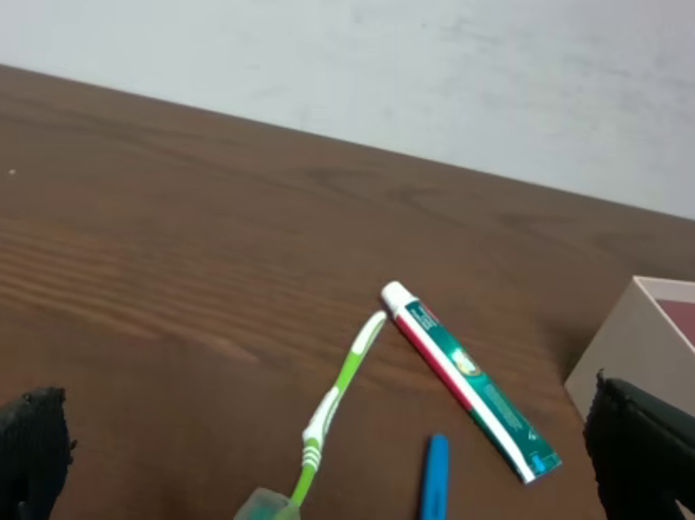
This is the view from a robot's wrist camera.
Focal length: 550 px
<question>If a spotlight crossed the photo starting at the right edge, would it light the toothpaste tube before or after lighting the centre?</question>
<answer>before</answer>
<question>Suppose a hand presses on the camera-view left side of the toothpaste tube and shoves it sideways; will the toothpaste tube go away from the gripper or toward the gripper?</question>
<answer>away from the gripper</answer>
